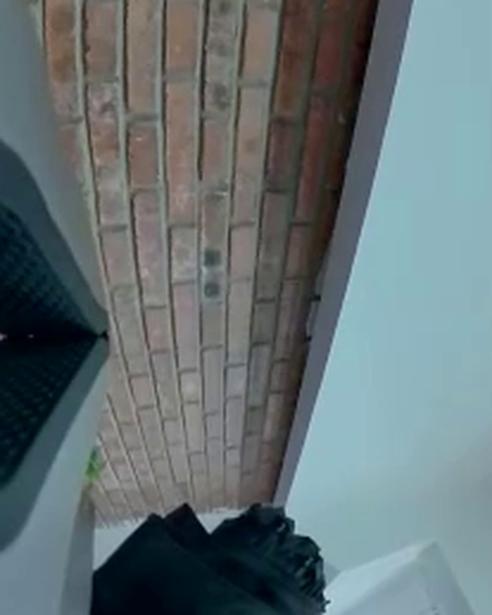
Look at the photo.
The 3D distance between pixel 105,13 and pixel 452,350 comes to 36.6 in.
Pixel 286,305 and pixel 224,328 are 5.6 in apart.
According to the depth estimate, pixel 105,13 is 16.0 in from the camera.
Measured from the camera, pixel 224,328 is 30.0 in away.
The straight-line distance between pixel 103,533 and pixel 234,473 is 22.3 in.
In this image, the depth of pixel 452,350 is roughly 30.0 in.
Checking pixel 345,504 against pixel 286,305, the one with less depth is pixel 286,305.
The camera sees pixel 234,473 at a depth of 44.1 in.
